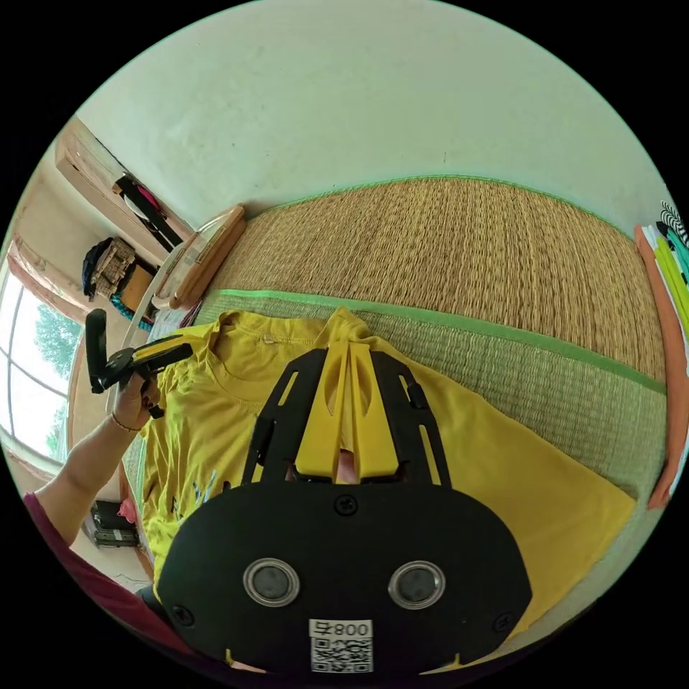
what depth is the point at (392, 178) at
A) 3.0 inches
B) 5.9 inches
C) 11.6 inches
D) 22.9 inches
C)
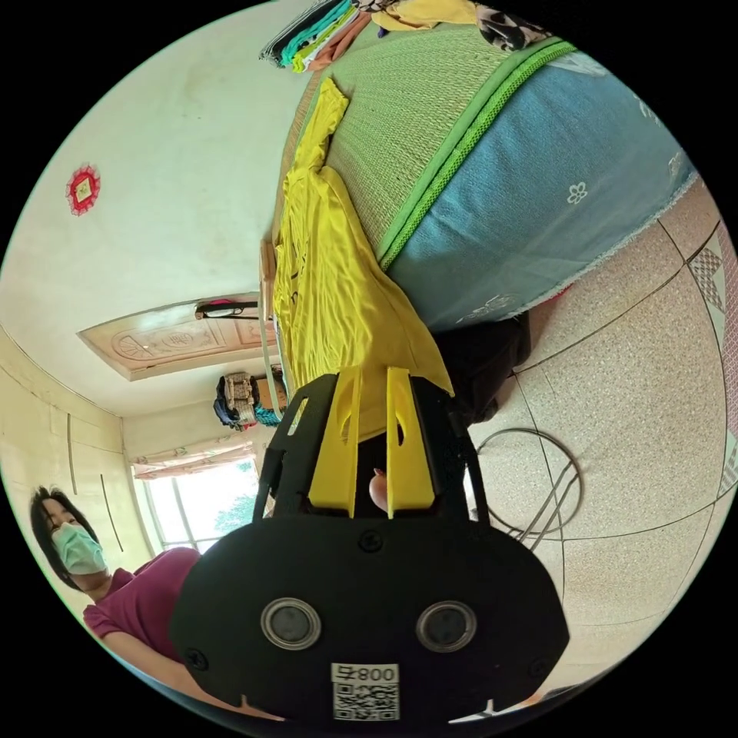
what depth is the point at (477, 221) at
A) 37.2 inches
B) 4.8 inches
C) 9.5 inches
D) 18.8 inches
B)
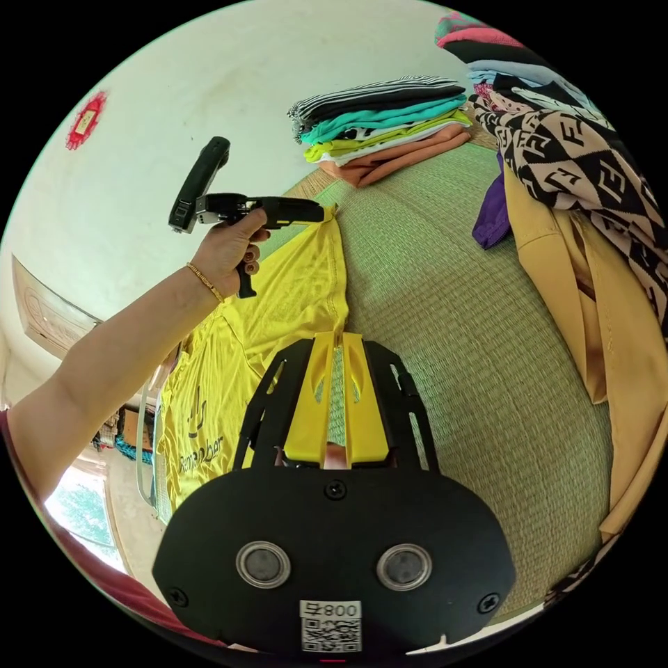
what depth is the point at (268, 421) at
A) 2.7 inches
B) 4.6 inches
A)
